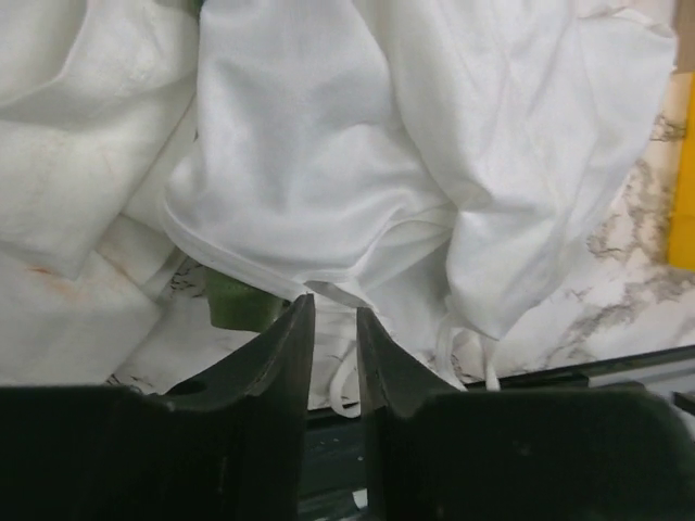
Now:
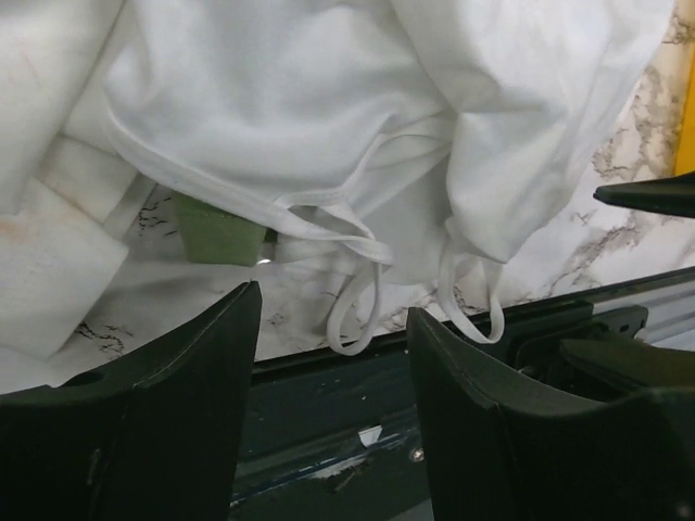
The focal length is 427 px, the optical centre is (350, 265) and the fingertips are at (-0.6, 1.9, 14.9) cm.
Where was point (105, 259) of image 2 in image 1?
[141, 318]
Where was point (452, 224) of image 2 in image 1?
[450, 301]
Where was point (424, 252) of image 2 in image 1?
[423, 324]
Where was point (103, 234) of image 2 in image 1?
[141, 297]
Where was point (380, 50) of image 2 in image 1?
[391, 158]
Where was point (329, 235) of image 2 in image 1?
[337, 308]
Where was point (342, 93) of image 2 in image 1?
[357, 191]
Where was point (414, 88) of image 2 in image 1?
[420, 187]
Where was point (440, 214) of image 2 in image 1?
[439, 289]
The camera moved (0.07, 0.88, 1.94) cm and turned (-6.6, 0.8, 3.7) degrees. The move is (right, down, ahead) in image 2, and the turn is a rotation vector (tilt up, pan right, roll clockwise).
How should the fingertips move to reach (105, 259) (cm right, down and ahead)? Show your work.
Same point in image 1: (141, 318)
Lens distortion: small
Corrected for the turn = (141, 318) rotated by (6.6, -0.8, -3.7) degrees = (138, 282)
Disparity in x = 138 - 105 = 33 px
Pixels from centre = 138 - 350 = -212 px
Depth = (focal length * move right - pixels from centre * move ahead) / disparity = (427 * 0.07 - (-212) * 1.94) / 33 = (29.89 - (-411.28)) / 33 = 441.17 / 33 = 13.4 cm
Right of the camera = (x - centre x) * depth / focal length = (105 - 350) * 13.4 / 427 = -7.7 cm
Down from the camera = (y - centre y) * depth / focal length = (259 - 265) * 13.4 / 427 = -0.2 cm
From the fingertips = (right, down, depth) - fingertips = (-7.7, -0.2, 13.4) - (-0.6, 1.9, 14.9) = (-7.1, -2.1, -1.5) cm
Between the fingers? no
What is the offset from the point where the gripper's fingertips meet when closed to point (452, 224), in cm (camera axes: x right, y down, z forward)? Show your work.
Same point in image 1: (450, 301)
Lens distortion: small, but the point shifts too little to triangulate reliably
Depth by eye ~ 19.3 cm
Right of the camera = (x - centre x) * depth / focal length = (452 - 350) * 19.3 / 427 = 4.6 cm
Down from the camera = (y - centre y) * depth / focal length = (224 - 265) * 19.3 / 427 = -1.9 cm
From the fingertips = (right, down, depth) - fingertips = (4.6, -1.9, 19.3) - (-0.6, 1.9, 14.9) = (5.2, -3.8, 4.4) cm
Between the fingers? no
